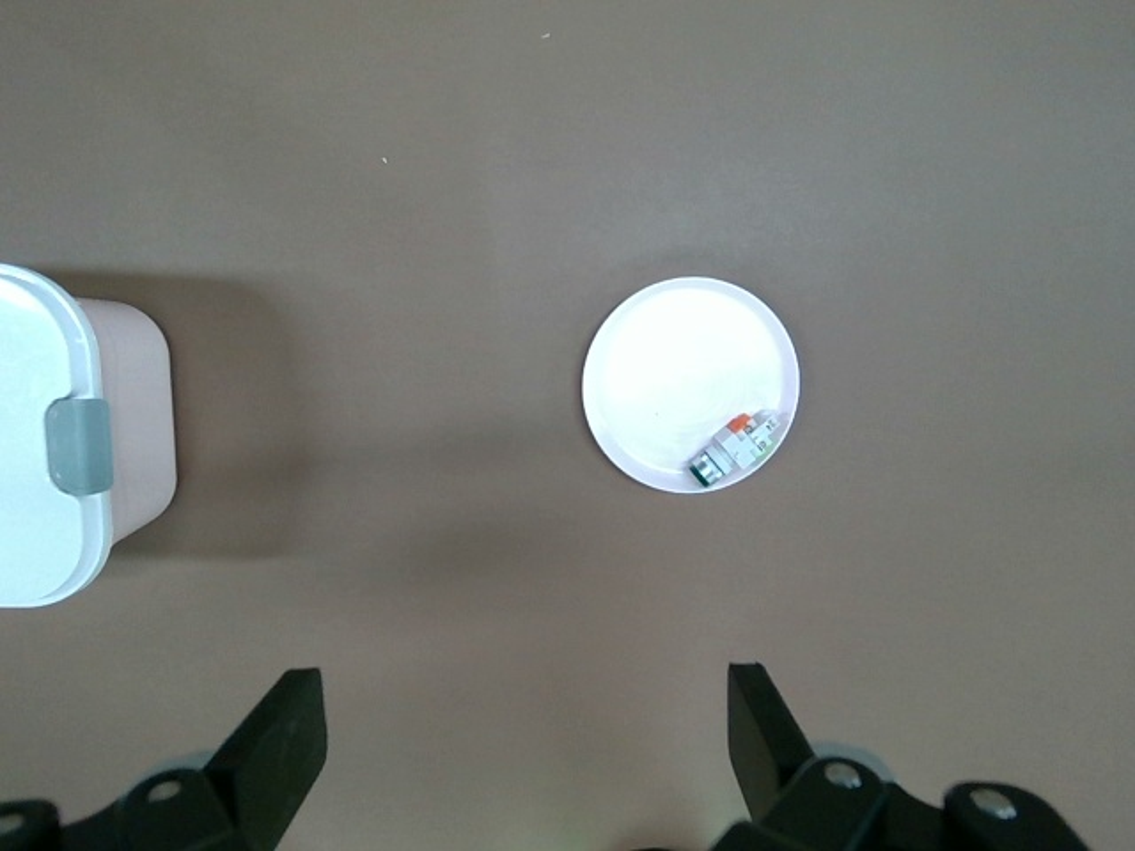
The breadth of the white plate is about 0.186 metres.
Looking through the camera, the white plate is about 0.593 metres away.
